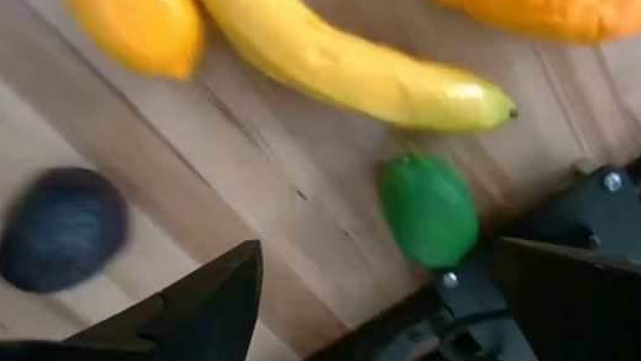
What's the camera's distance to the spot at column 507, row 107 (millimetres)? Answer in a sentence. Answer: The distance from the camera to the spot at column 507, row 107 is 197 mm.
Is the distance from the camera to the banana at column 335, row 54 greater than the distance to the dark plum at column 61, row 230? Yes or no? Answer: No.
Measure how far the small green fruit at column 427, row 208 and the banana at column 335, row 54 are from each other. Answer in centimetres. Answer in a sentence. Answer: Going straight from the small green fruit at column 427, row 208 to the banana at column 335, row 54 covers 8.6 cm.
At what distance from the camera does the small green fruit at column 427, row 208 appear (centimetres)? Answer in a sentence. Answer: The estimated depth of the small green fruit at column 427, row 208 from the camera is 19.9 cm.
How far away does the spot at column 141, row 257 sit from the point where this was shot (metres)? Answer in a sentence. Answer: From where the picture was taken, the spot at column 141, row 257 is about 0.257 m away.
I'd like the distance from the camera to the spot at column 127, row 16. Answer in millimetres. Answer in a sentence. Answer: From the lens, the spot at column 127, row 16 is about 167 mm away.
